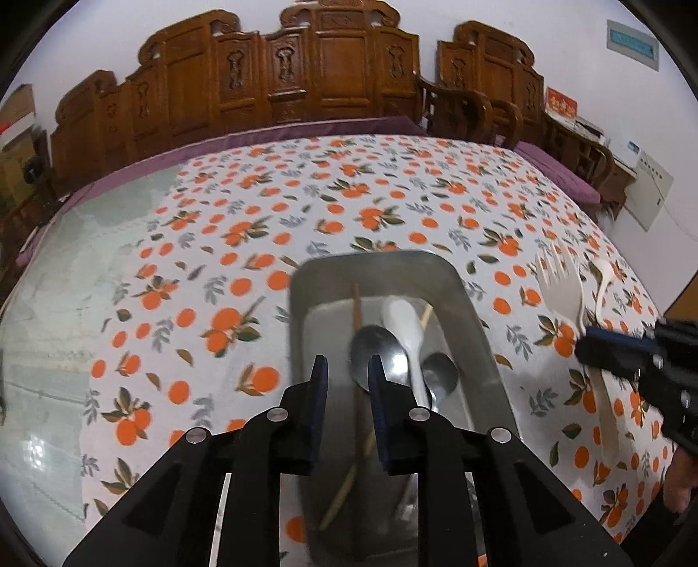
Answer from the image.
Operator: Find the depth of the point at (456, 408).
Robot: Depth: 175mm.
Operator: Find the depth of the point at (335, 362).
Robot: Depth: 199mm.
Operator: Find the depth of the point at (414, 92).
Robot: Depth: 937mm.
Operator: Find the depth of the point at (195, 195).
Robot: Depth: 368mm.
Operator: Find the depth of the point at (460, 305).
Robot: Depth: 186mm.
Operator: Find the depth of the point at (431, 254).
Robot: Depth: 199mm.
